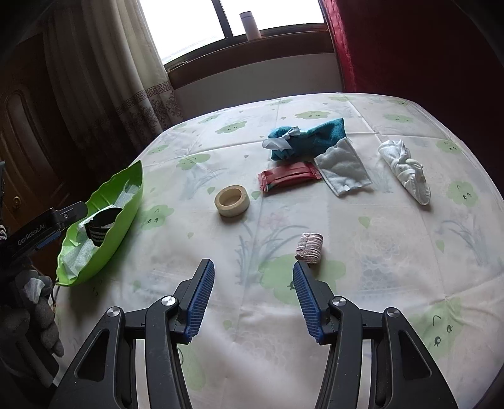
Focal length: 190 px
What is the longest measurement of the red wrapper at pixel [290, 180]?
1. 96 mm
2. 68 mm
2
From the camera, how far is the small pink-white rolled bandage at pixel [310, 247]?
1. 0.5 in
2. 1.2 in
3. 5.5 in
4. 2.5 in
3
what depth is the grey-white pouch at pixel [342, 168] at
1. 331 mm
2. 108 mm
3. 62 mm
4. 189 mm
4
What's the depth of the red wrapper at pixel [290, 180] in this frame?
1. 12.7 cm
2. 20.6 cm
2
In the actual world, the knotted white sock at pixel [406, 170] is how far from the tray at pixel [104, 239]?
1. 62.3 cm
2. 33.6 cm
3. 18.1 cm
2
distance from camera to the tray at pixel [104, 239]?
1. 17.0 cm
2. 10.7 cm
1
